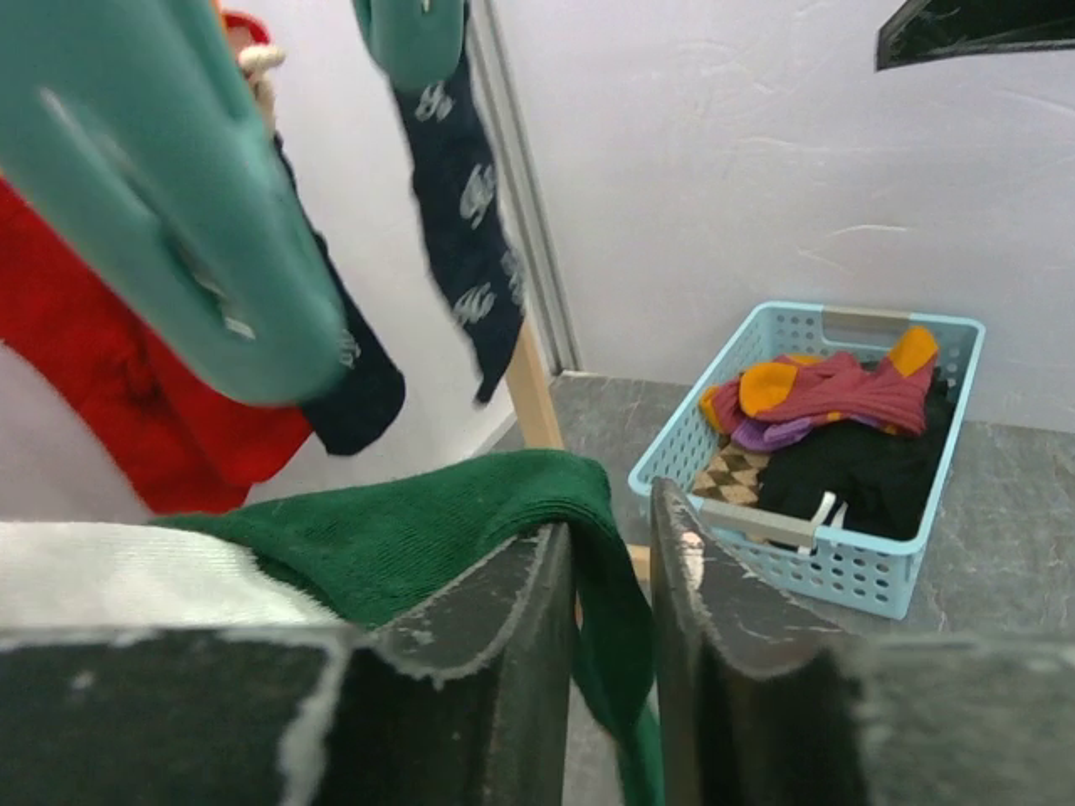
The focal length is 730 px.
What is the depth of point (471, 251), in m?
0.34
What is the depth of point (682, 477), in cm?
60.8
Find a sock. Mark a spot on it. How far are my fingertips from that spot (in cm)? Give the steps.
Where the fingertips would meet: pixel (613, 496), depth ≈ 14.9 cm
Sock: pixel (476, 264), depth ≈ 34.6 cm
Ahead = object depth - fingertip depth = 34.6 - 14.9 = 19.7 cm
Right of the fingertips ≈ -6.8 cm
Down from the fingertips ≈ -8.6 cm
Straight-line distance = √(ahead² + right² + down²) = √(19.7² + (-6.8)² + (-8.6)²) = 22.5 cm
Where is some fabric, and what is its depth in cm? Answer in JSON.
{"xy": [194, 444], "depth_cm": 39.9}
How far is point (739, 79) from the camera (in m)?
0.62
